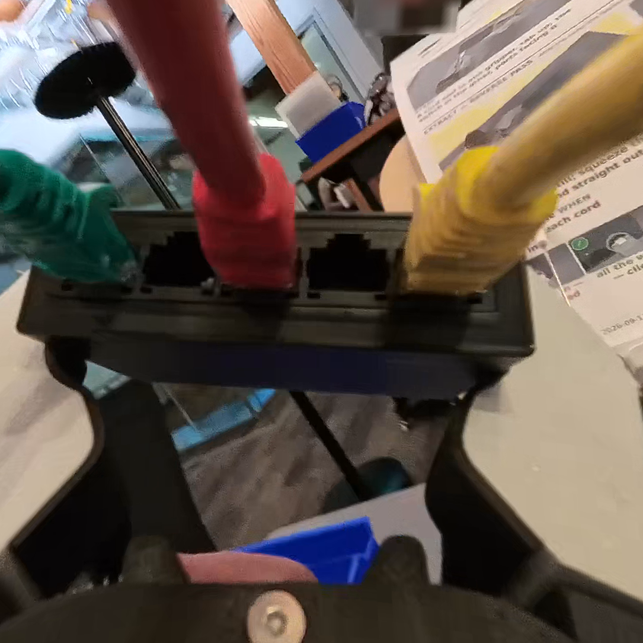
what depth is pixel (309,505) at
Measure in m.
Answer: Approximately 2.18 m.
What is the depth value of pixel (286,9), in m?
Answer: Approximately 3.53 m.
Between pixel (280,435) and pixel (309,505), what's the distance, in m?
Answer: Approximately 0.99 m.
